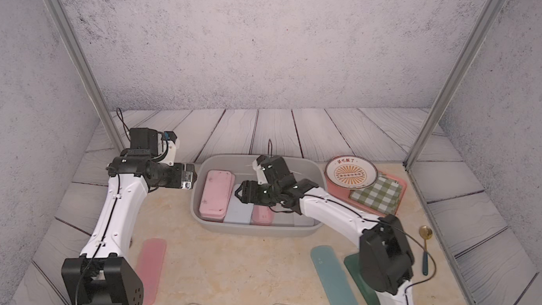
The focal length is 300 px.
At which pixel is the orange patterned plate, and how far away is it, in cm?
(350, 171), 119.5 cm
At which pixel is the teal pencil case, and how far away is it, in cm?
(338, 289), 89.4 cm
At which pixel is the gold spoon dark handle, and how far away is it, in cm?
(425, 232), 99.0 cm
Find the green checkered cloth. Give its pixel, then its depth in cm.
(387, 189), 113.2 cm
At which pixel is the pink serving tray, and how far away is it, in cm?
(404, 186), 113.7 cm
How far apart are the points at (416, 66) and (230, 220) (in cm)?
78.8
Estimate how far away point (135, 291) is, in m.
0.496
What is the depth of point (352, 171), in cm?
119.1
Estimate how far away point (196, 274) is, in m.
0.926
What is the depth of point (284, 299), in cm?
87.5
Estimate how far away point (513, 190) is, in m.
0.776
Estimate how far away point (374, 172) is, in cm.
115.7
